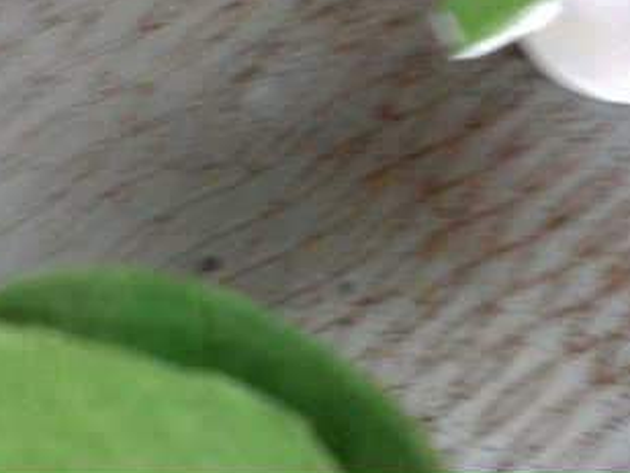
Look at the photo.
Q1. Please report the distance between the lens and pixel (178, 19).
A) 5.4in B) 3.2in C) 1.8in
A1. A

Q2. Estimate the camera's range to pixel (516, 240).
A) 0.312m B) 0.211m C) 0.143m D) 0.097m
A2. C

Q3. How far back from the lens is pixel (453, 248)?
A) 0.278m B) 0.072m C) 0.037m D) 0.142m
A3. D

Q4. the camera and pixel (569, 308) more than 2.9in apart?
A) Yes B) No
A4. A

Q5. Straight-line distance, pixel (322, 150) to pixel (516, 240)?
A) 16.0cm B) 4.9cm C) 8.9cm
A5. B

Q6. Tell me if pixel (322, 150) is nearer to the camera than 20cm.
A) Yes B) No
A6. A

